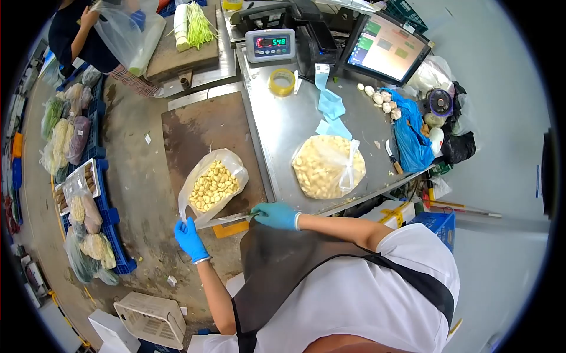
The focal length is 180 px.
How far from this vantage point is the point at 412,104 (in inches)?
28.18

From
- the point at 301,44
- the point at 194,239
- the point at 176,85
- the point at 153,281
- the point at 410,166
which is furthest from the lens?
the point at 153,281

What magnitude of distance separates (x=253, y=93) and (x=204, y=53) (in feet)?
1.754

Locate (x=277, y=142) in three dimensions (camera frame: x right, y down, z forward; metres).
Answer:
(-0.007, -0.120, 0.666)

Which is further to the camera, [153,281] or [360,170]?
[153,281]

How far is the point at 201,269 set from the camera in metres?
0.400

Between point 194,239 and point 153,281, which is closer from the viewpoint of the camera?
point 194,239

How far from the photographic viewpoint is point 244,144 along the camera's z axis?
867mm

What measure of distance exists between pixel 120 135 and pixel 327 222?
6.263 ft

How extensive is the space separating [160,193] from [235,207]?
2.997 ft

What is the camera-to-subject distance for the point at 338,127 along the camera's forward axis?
2.306 ft

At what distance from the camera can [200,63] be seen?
0.862 m

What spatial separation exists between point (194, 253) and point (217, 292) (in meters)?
0.123

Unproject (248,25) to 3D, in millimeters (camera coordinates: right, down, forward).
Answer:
(-132, -640, 573)

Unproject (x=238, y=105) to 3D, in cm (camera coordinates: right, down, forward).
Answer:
(-20.8, -35.1, 85.7)

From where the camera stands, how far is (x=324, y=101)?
2.161 feet

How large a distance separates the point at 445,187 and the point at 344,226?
2044 mm

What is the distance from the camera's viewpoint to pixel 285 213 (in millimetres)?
480

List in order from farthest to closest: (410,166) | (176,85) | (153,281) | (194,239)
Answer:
1. (153,281)
2. (176,85)
3. (410,166)
4. (194,239)

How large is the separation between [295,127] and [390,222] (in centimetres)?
80.2

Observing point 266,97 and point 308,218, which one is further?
point 266,97

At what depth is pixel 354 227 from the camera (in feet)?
1.404

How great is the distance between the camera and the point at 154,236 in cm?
124.5
